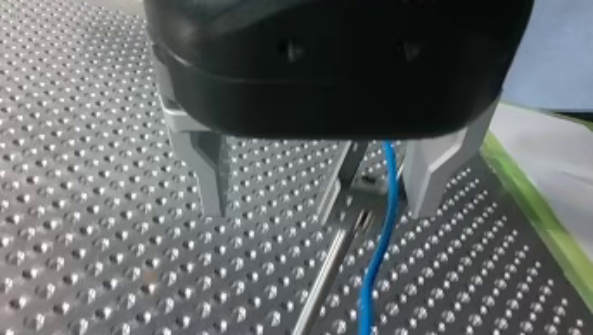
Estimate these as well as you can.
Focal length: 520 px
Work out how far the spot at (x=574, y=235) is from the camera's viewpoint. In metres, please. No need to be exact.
About 0.50 meters
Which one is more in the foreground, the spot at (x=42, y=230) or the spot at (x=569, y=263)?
The spot at (x=42, y=230)
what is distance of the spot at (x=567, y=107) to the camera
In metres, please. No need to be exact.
About 0.86 meters
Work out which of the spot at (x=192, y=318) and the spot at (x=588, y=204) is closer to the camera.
The spot at (x=192, y=318)
